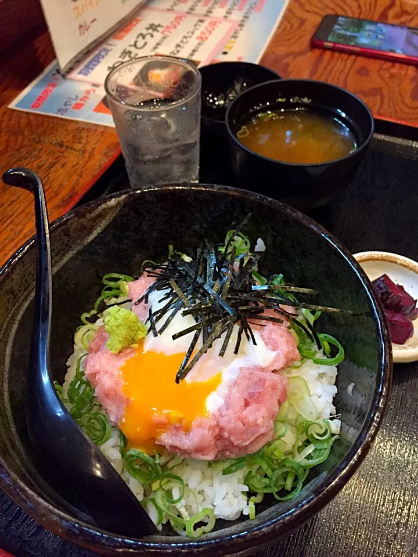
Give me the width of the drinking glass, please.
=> Edge to edge, the drinking glass spans 5.7 cm.
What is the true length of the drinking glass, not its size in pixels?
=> The longest side of the drinking glass is approximately 8.5 cm.
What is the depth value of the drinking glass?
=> Looking through the camera, the drinking glass is about 42.4 cm away.
